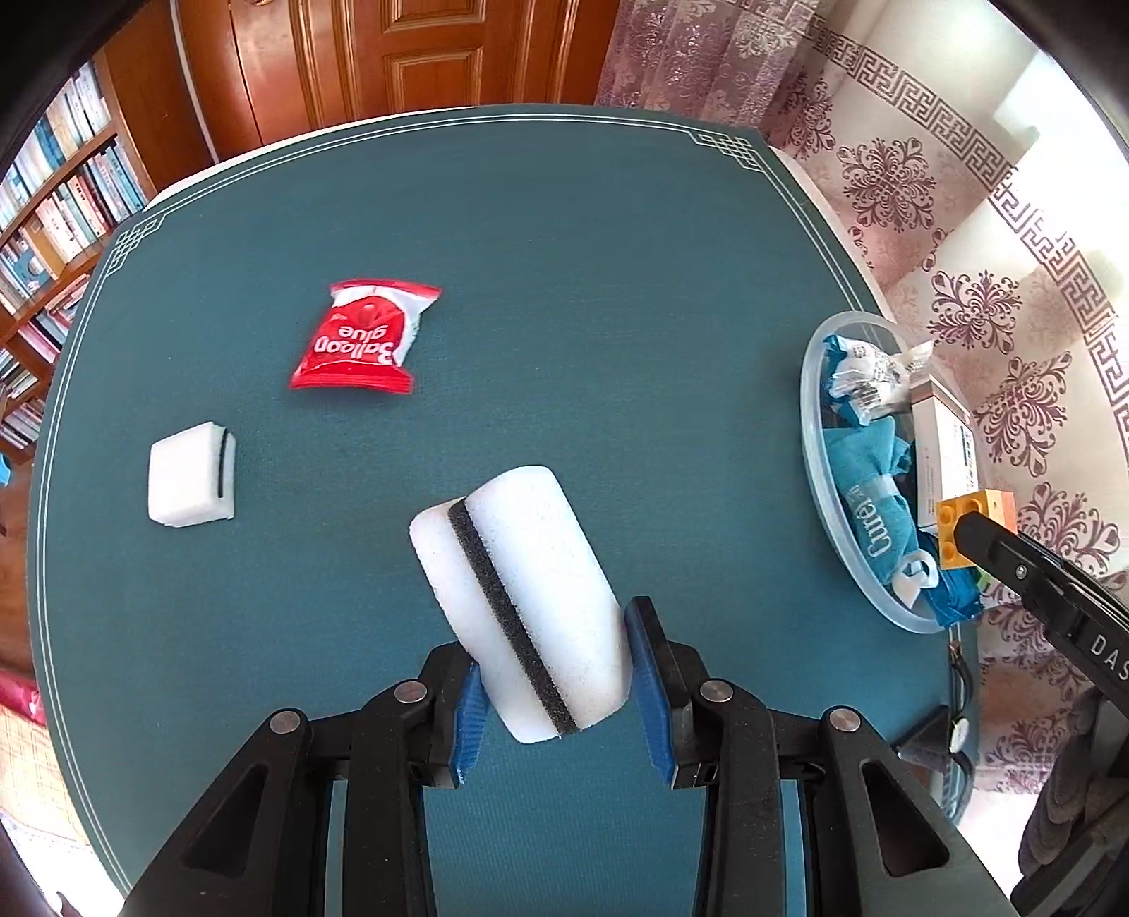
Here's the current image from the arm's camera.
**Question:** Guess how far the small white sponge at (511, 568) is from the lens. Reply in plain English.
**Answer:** The small white sponge at (511, 568) is at a depth of 0.099 metres.

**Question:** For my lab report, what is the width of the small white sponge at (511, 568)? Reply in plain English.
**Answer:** A grasp on the small white sponge at (511, 568) requires a jaw opening of about 0.039 metres.

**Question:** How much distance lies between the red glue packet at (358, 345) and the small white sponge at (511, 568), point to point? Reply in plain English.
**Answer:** The Euclidean distance from the red glue packet at (358, 345) to the small white sponge at (511, 568) measures 0.157 metres.

